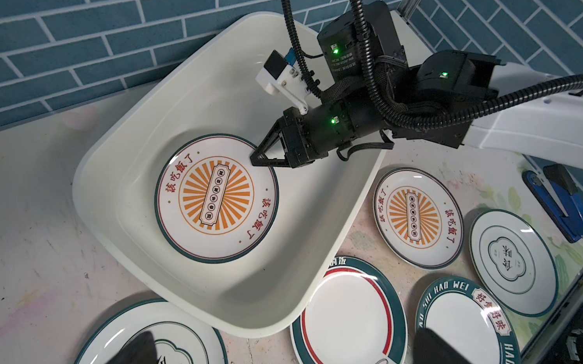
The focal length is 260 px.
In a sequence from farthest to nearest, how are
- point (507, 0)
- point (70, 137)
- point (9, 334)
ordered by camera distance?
1. point (507, 0)
2. point (70, 137)
3. point (9, 334)

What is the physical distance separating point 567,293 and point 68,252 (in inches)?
34.01

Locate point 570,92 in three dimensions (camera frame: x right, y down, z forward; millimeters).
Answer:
(218, -65, 215)

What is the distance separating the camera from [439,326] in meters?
0.426

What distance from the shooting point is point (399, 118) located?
24.8 cm

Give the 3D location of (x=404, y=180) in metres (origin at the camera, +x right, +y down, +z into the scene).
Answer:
(0.220, -0.001, 0.523)

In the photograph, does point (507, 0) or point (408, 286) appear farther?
point (507, 0)

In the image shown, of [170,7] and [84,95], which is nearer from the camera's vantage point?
[170,7]

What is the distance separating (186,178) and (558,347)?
682mm

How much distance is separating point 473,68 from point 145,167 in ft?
1.411

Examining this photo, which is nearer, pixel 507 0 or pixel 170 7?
pixel 170 7

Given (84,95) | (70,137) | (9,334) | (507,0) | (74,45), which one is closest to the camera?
(9,334)

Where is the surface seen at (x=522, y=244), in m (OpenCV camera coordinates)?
(0.458, 0.117, 0.533)

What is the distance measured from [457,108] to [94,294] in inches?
18.35

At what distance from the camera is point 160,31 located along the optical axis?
0.438m

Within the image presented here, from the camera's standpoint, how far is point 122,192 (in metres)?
0.375

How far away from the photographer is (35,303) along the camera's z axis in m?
0.319

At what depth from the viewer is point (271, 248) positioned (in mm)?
410

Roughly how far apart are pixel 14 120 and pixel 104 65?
163mm

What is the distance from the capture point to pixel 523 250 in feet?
1.731

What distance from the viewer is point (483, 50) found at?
685 mm

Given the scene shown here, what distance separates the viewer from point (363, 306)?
409 millimetres

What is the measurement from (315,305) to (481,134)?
296mm
